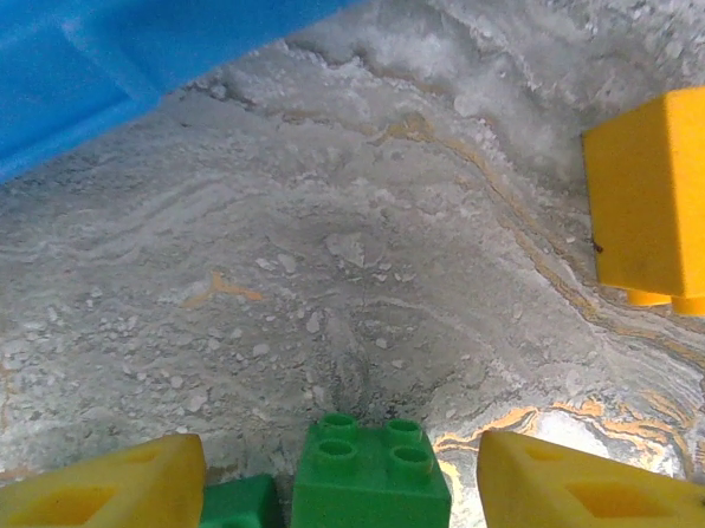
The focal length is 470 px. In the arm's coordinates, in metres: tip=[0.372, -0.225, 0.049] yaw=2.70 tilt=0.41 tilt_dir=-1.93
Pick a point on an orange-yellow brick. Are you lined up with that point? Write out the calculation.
Orange-yellow brick: at (652, 201)
Going straight down, the gripper lands at: (340, 441)
Error right in the image ≈ 0.063 m
Error up in the image ≈ 0.052 m
Image right, in the arm's axes = (cos(yaw), sin(yaw)) = (cos(2.70), sin(2.70)) = (-0.904, 0.427)
Image up, in the arm's axes = (-sin(yaw), cos(yaw)) = (-0.427, -0.904)
Move = error right · image right + error up · image up = 0.063 · (-0.904, 0.427) + 0.052 · (-0.427, -0.904) = (-0.079, -0.020) m
Goal = tip + move = (0.372, -0.225) + (-0.079, -0.020) = (0.293, -0.245) m
Distance to move = √((-0.079)² + (-0.020)²) = 0.081 m
Lined up (within 0.02 m)? 0.081 ≥ 0.02, so no
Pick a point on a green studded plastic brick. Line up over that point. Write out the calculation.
Green studded plastic brick: at (369, 491)
Going straight down, the gripper lands at: (340, 441)
Error right in the image ≈ 0.006 m
Error up in the image ≈ -0.006 m
Image right, in the arm's axes = (cos(yaw), sin(yaw)) = (cos(2.70), sin(2.70)) = (-0.904, 0.427)
Image up, in the arm's axes = (-sin(yaw), cos(yaw)) = (-0.427, -0.904)
Move = error right · image right + error up · image up = 0.006 · (-0.904, 0.427) + (-0.006) · (-0.427, -0.904) = (-0.003, 0.008) m
Goal = tip + move = (0.372, -0.225) + (-0.003, 0.008) = (0.369, -0.217) m
Distance to move = √((-0.003)² + 0.008²) = 0.009 m
Already lined up (within 0.02 m)? 0.009 < 0.02, so yes
